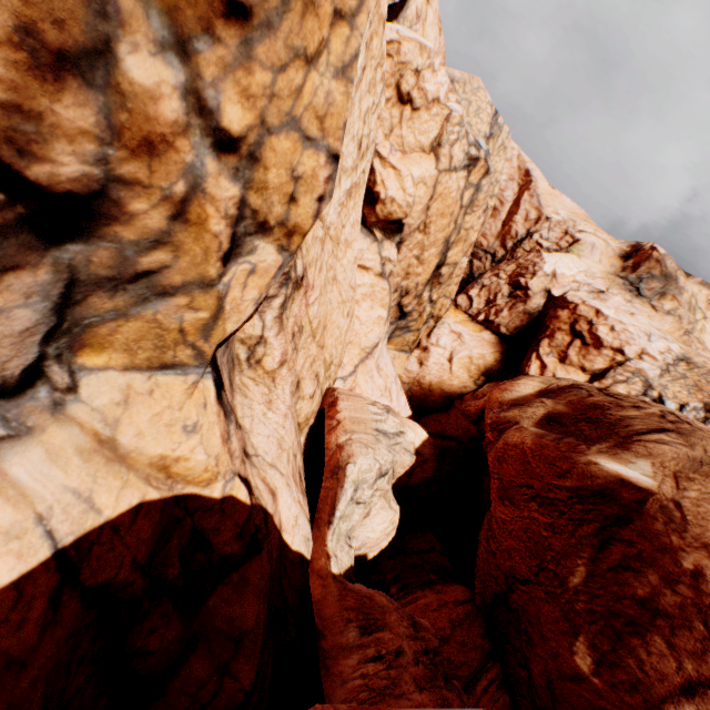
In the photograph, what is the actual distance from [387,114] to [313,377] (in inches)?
598

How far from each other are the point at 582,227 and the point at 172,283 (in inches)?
1791

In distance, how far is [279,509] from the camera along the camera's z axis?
35.7 feet

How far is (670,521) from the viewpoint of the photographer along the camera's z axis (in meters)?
10.2

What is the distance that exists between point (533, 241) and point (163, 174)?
43.2m

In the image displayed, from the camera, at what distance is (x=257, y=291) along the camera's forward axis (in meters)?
8.12

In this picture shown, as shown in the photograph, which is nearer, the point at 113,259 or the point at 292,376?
the point at 113,259

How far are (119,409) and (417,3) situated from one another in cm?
2729

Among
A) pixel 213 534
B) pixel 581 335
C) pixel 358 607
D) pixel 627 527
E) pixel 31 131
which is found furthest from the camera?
pixel 581 335

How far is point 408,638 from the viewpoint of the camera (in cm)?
990

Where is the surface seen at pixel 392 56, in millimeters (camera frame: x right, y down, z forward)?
(1853, -14909, 17703)

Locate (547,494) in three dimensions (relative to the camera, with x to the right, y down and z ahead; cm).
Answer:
(712, 515, 1314)

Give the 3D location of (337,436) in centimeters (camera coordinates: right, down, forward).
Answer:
(-75, 355, 1546)

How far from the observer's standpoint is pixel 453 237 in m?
27.6

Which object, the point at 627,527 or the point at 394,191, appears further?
the point at 394,191

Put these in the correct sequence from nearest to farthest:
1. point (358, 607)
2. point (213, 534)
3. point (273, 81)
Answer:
point (273, 81)
point (213, 534)
point (358, 607)

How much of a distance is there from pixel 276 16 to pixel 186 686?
39.2 ft

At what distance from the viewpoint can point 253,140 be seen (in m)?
5.84

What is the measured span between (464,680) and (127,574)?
14.6 meters

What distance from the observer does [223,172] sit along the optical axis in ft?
19.2

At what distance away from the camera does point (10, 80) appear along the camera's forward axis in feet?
11.5

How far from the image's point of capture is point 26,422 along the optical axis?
6246 millimetres

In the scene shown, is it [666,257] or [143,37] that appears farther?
[666,257]
